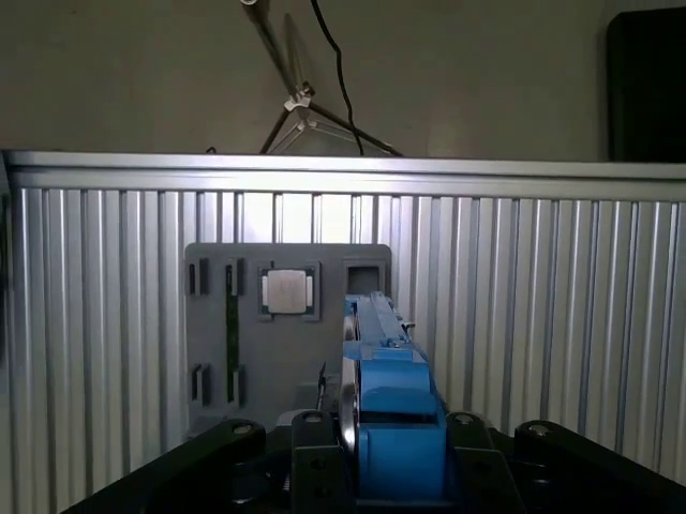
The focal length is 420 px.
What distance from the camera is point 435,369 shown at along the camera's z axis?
0.431 meters

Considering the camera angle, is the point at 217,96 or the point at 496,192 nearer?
the point at 496,192

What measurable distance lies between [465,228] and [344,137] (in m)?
0.796

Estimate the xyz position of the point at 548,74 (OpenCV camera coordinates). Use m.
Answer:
(0.590, -0.538, 1.208)

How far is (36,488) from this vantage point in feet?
1.461

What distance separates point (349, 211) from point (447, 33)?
3.372 feet

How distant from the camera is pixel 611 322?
0.426 meters

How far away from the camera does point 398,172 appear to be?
0.421 metres

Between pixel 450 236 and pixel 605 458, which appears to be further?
pixel 450 236

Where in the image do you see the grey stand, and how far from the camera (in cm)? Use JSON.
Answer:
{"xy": [279, 353], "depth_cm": 42.5}

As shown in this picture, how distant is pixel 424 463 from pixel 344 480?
27 millimetres

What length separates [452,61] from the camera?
1.207 m

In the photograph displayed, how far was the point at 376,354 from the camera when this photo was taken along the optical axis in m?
0.120

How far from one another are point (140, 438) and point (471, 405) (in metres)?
0.349

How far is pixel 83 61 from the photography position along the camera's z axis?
4.015 ft

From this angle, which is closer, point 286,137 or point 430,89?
point 286,137

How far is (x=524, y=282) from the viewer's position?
0.425 meters

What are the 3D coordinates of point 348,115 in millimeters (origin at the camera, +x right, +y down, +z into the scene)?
(11, -412, 1195)
